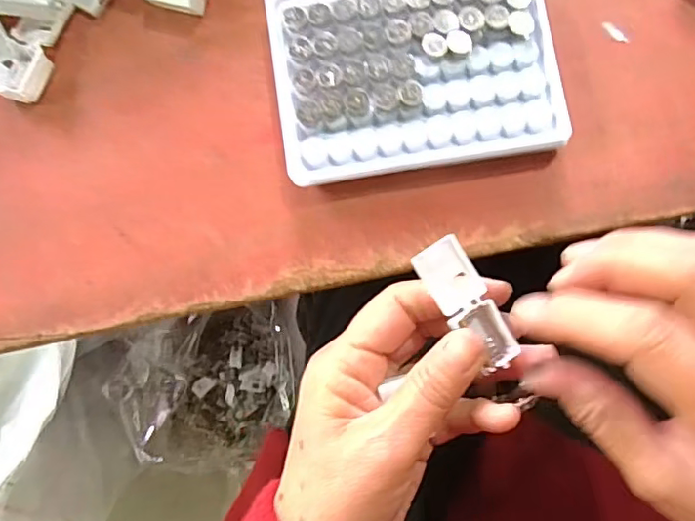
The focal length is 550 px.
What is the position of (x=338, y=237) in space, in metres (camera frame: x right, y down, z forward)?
(-0.002, -0.011, 0.263)

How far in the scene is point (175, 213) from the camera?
278mm

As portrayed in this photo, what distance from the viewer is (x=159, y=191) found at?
281mm

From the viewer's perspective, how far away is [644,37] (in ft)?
0.846

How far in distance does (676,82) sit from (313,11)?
0.588 ft

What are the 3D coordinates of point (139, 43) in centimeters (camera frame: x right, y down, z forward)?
(-10.1, -10.9, 29.7)

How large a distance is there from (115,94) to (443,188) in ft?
0.558

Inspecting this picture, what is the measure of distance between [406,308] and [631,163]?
0.133 meters

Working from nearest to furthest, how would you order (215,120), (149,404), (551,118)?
(551,118), (215,120), (149,404)

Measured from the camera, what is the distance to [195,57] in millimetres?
291

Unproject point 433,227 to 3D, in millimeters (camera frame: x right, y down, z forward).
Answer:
(42, -15, 258)

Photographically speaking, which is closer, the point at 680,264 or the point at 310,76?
the point at 680,264

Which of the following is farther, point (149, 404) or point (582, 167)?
point (149, 404)

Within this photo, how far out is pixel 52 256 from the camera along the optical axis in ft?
0.935

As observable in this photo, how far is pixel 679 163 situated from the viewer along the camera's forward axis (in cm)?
24.6

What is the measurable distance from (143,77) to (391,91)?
0.421 feet

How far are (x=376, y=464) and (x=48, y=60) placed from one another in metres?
0.252

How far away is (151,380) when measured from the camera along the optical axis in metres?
0.654

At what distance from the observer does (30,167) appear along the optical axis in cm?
29.2

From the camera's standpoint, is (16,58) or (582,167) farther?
(16,58)

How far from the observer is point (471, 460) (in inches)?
14.21

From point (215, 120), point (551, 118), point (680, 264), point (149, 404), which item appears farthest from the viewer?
point (149, 404)

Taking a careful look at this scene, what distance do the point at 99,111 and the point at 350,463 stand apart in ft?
0.703
